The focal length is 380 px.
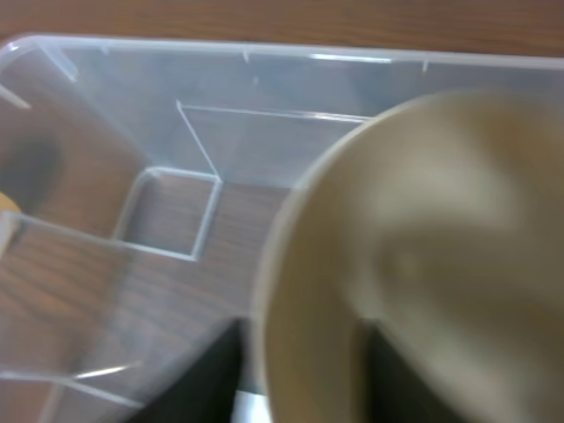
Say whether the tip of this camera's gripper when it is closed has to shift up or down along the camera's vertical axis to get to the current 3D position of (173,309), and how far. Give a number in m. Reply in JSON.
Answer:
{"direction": "down", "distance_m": 0.038}

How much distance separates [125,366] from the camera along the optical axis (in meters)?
0.279

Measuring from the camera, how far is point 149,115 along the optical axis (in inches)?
9.74

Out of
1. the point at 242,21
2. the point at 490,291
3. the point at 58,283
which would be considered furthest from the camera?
the point at 242,21

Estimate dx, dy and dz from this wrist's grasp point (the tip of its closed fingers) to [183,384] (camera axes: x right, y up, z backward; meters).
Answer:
(-0.020, 0.007, 0.033)

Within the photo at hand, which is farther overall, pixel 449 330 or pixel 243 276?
pixel 243 276

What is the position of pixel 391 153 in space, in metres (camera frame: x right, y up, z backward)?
(0.045, 0.024, -0.152)

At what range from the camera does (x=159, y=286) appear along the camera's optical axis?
295 mm

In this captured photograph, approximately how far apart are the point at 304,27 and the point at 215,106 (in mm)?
193

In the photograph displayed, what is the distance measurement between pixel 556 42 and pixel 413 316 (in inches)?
11.10

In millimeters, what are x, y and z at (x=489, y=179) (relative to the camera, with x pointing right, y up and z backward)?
(83, 13, -147)

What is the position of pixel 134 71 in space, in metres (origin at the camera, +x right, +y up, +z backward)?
(-0.080, 0.076, -0.209)

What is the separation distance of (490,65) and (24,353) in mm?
300

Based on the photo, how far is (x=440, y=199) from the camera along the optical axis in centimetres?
15.2

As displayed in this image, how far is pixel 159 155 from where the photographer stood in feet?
1.006

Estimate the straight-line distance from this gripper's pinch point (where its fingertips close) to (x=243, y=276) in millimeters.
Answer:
188

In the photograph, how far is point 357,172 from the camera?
154 mm

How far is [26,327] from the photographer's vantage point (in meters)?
0.242

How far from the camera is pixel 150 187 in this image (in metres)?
0.328

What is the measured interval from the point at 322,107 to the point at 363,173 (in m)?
0.058

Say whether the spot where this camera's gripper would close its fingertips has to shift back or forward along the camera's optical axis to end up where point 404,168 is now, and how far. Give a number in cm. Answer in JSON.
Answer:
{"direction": "forward", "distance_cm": 5.8}

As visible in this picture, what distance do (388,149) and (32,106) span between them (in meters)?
0.209

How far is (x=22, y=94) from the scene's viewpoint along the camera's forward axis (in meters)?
0.224

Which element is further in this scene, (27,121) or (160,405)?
(27,121)

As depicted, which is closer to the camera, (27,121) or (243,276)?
(27,121)

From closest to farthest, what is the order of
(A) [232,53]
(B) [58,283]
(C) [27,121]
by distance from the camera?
(A) [232,53] < (C) [27,121] < (B) [58,283]

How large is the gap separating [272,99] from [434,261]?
0.114 m
